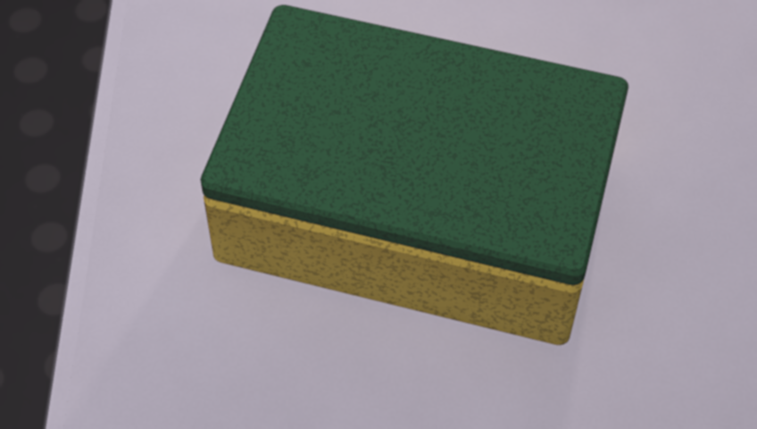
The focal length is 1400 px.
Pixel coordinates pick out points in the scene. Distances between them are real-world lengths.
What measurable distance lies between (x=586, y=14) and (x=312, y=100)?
99 millimetres

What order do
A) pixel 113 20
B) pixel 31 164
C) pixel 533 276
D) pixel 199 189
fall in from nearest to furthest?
pixel 533 276 < pixel 199 189 < pixel 113 20 < pixel 31 164

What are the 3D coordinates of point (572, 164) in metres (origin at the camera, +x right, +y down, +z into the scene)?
(0.044, -0.011, 0.315)

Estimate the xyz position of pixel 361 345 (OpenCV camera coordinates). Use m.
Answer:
(-0.004, 0.031, 0.327)

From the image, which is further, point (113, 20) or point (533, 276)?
point (113, 20)

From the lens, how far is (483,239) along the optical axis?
30.3 cm

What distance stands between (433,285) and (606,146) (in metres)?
0.050

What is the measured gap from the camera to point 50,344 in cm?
88.1

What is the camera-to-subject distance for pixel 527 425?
31.6 cm

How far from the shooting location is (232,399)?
0.319 metres

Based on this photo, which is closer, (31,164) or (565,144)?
(565,144)

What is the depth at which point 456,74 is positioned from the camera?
0.329 metres

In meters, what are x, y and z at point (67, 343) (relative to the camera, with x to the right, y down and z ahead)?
(-0.073, 0.030, 0.327)

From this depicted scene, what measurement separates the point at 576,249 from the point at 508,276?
0.016 m

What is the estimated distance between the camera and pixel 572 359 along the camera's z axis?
1.068 feet

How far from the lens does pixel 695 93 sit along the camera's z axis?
1.214ft

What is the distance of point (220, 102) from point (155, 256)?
1.94 inches

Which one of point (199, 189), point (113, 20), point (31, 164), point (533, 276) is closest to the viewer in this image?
point (533, 276)

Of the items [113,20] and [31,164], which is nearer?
[113,20]

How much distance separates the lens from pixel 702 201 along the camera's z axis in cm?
35.1

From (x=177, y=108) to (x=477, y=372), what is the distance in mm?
108

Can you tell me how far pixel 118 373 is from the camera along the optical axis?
0.323m

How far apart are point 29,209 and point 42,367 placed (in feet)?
0.398
